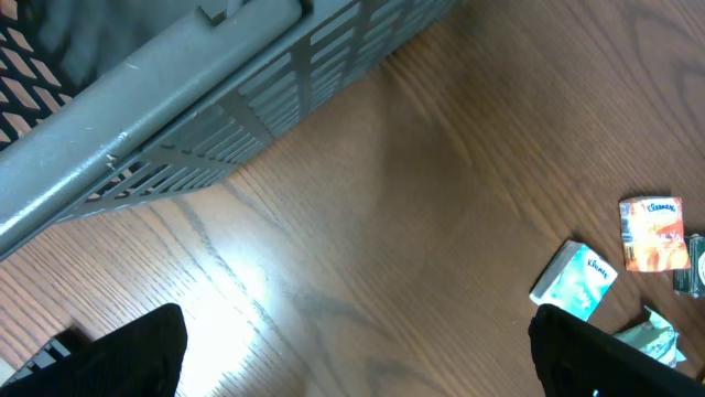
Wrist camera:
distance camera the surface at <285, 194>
353 millimetres

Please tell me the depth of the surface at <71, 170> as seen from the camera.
79 millimetres

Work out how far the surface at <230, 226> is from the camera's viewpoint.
348 millimetres

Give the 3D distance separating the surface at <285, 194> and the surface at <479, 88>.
228 millimetres

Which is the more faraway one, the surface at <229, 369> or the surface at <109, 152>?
the surface at <229, 369>

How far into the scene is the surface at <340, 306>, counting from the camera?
356 millimetres

